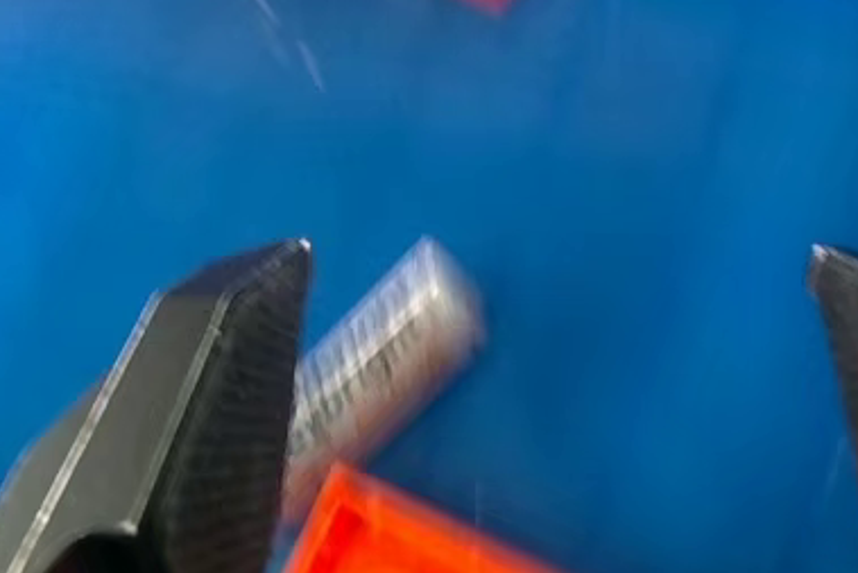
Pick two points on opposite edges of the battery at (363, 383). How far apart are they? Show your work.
Physical size ≈ 1.9 cm
Opposite edges: (319, 339), (402, 422)
Size in pixels = sqrt((402 - 319)^2 + (422 - 339)^2) = 117 px
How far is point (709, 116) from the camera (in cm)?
14.3
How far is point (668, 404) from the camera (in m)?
0.128
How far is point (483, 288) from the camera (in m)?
0.142
